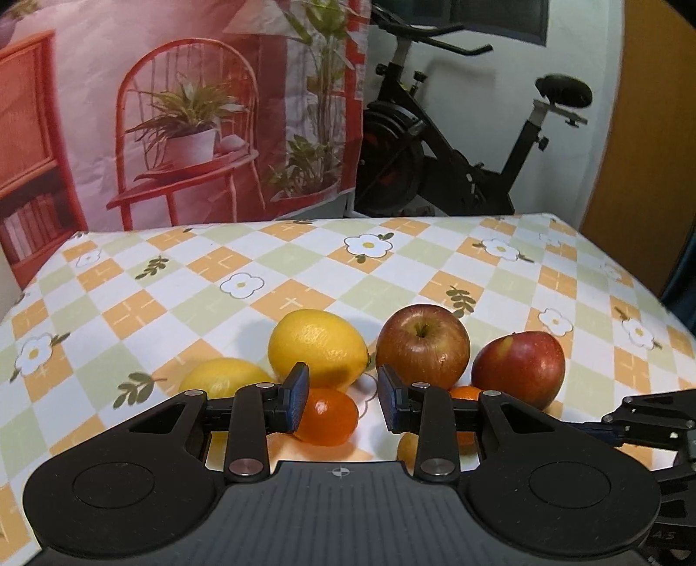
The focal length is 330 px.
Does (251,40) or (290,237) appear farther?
(251,40)

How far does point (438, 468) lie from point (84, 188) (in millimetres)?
766

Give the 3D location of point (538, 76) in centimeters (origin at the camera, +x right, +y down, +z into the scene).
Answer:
(79.3, -87.6, 91.0)

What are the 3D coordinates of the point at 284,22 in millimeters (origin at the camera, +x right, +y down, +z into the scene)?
(-164, -775, 677)

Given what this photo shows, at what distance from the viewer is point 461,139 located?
4.167ft

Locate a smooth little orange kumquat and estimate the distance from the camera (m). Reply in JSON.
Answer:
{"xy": [327, 417], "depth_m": 0.173}

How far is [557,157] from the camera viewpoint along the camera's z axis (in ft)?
3.40

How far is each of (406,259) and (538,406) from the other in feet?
0.74

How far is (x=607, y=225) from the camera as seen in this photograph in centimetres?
62.3

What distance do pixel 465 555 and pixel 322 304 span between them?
0.26 m

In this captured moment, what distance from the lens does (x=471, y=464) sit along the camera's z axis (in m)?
0.17

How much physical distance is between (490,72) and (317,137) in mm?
812

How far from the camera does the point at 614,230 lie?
61.3cm

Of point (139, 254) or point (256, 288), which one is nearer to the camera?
point (256, 288)

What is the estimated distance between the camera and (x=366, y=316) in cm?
28.2

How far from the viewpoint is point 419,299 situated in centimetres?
30.5

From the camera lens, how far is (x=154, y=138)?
594mm

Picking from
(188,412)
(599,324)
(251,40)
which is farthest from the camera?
(251,40)
